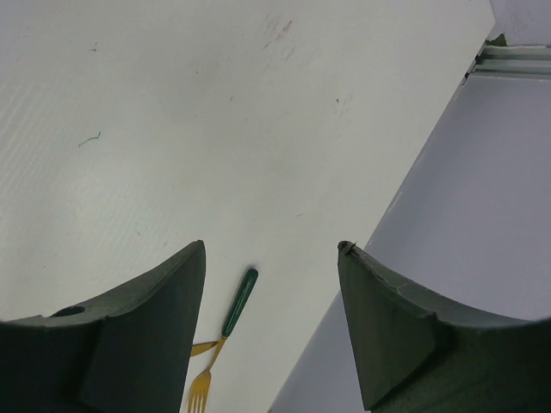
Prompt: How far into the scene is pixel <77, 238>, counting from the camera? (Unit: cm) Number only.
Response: 25.1

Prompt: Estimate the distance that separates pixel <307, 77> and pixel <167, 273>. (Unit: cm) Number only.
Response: 26.7

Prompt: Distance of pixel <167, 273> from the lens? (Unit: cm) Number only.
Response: 10.3

